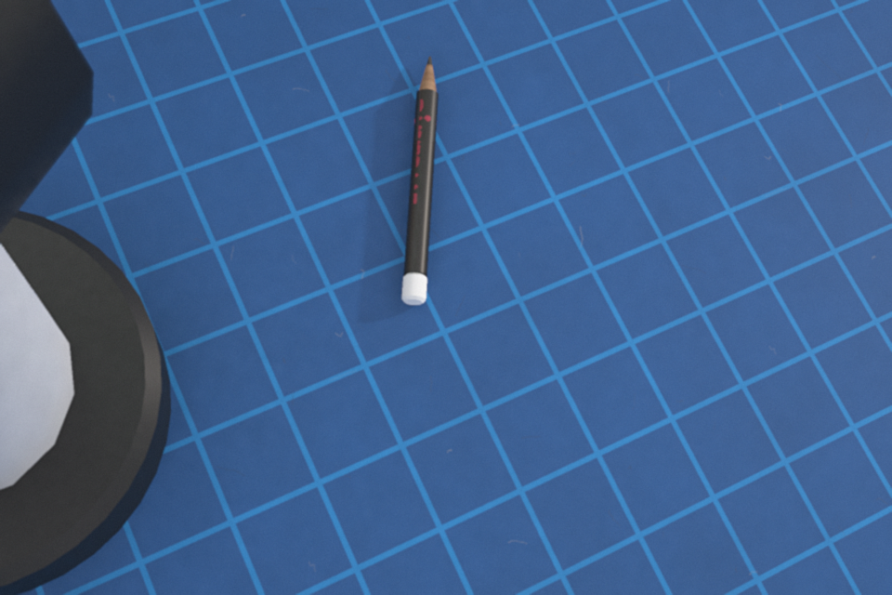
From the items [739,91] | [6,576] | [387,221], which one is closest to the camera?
[6,576]

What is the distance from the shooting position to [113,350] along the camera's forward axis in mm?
307

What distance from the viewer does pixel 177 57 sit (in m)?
0.378

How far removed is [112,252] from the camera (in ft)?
1.156

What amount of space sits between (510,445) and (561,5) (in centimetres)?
17.2

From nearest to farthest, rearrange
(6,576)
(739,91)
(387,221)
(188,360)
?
1. (6,576)
2. (188,360)
3. (387,221)
4. (739,91)

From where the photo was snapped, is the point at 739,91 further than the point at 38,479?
Yes

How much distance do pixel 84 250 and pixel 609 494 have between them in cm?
18.2

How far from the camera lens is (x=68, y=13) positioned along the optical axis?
1.240 ft

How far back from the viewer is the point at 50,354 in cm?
27.4

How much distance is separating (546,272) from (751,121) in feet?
0.341

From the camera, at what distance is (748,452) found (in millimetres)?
360

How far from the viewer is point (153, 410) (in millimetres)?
306

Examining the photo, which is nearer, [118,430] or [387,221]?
[118,430]

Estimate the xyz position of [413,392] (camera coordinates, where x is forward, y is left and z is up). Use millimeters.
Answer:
(351, 11, -31)

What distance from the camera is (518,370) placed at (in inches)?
14.11

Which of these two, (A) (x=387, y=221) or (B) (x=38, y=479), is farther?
(A) (x=387, y=221)

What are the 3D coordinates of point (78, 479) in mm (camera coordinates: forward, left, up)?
(294, 101, -50)

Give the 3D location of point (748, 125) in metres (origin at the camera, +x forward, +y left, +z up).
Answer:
(0.402, -0.114, 0.065)

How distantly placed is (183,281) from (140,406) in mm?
62

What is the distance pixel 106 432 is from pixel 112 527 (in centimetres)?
3.1

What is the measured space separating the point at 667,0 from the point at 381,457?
8.32 inches

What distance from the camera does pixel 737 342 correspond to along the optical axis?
373 mm
